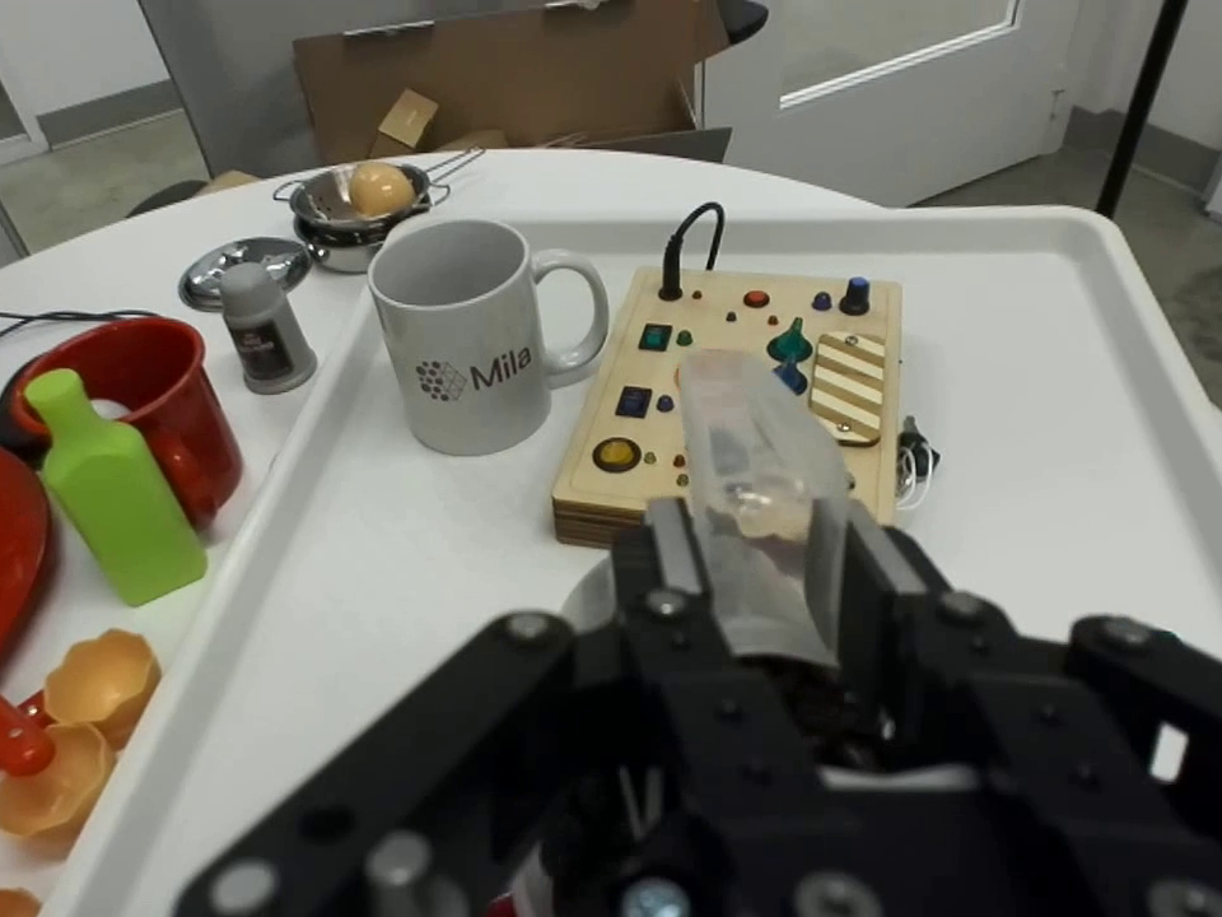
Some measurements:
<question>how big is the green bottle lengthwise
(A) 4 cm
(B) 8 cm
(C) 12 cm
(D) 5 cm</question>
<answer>(C)</answer>
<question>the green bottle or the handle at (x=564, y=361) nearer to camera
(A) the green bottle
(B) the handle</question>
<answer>(A)</answer>
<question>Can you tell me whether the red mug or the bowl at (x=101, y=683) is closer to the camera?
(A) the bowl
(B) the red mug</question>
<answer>(A)</answer>
